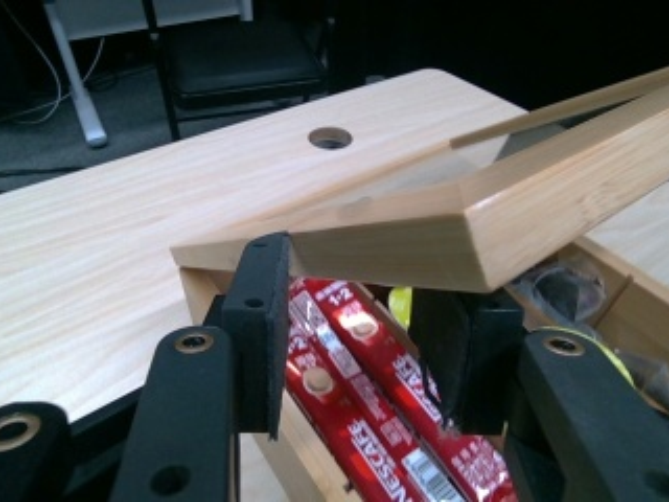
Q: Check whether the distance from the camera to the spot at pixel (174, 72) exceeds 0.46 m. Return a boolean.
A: True
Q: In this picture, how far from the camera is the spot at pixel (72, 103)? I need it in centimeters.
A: 187.0 cm.
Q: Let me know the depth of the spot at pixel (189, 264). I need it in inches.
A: 9.8 in.
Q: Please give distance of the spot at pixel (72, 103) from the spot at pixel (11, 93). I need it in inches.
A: 12.9 in.
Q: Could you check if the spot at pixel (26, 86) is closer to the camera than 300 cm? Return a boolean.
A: True
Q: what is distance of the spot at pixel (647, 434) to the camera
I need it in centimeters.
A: 5.4 cm.
